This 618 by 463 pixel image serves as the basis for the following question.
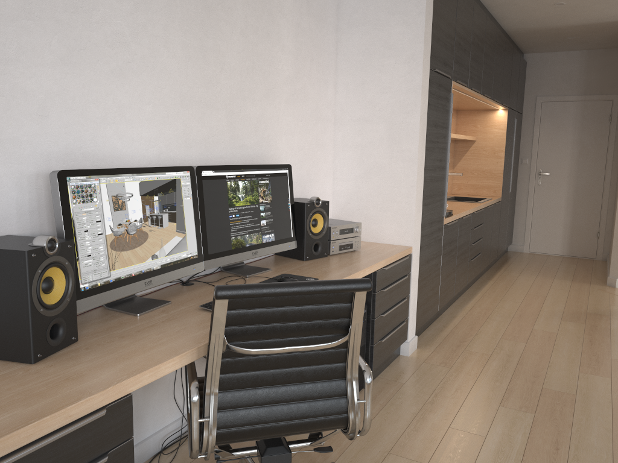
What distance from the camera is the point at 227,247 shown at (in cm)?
249

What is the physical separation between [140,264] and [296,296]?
738mm

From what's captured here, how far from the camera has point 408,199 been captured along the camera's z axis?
11.4 feet

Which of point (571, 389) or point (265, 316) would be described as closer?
point (265, 316)

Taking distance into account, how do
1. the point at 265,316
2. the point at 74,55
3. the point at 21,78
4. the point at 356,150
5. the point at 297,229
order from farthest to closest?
the point at 356,150, the point at 297,229, the point at 74,55, the point at 21,78, the point at 265,316

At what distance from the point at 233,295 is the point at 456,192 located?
221 inches

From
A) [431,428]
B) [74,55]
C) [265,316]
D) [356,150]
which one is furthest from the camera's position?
[356,150]

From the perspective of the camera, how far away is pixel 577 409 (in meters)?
2.90

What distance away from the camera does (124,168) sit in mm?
1935

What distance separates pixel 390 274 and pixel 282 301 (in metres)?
1.71

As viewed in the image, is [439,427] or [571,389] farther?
[571,389]

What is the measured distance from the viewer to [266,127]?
9.66ft

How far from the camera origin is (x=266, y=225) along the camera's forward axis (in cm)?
273

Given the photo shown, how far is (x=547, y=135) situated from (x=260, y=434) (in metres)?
6.72

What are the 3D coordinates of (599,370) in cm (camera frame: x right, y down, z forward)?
(187, 89, 344)

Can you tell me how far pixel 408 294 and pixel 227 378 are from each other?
211cm

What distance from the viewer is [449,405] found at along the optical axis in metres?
2.92

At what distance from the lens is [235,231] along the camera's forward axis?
8.32ft

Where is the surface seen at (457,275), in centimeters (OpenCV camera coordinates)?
(130, 39, 471)

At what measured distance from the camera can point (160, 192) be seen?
2.11m

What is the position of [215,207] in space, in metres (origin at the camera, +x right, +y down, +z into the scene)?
(-0.42, -0.11, 2.43)

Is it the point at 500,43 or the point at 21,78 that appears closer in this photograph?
the point at 21,78

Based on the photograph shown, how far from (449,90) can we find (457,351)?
1.89 m
